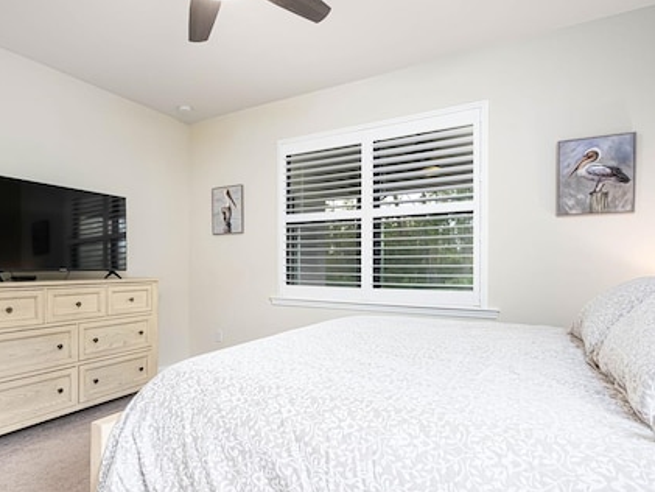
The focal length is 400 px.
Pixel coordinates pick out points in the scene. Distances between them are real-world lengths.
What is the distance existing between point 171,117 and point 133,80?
803 millimetres

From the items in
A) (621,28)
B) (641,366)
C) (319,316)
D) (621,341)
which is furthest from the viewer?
(319,316)

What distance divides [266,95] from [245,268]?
5.13 ft

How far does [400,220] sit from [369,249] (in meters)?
0.33

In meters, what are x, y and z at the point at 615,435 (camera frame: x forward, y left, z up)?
(0.80, -0.53, -0.36)

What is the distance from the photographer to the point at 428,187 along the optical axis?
3081 millimetres

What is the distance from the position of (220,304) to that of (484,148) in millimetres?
2631

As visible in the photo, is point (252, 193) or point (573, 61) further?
point (252, 193)

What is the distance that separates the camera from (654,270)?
250cm

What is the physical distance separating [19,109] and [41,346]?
66.8 inches

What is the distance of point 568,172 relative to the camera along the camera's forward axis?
267 centimetres

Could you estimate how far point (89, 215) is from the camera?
2.82 meters

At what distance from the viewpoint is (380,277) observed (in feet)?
10.6

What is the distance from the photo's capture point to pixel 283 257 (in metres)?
3.57

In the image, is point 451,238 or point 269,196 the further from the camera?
point 269,196

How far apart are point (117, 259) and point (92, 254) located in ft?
0.70

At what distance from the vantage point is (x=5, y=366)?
206 cm

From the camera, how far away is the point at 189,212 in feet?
13.3

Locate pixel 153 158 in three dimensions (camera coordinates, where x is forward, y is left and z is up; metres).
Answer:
(3.68, 1.68, 0.83)

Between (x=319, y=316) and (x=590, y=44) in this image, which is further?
(x=319, y=316)

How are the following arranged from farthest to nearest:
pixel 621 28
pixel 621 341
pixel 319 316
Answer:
pixel 319 316 > pixel 621 28 > pixel 621 341

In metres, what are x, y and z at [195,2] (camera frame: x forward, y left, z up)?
(1.83, 0.62, 1.12)

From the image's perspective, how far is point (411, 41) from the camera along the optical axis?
2800mm
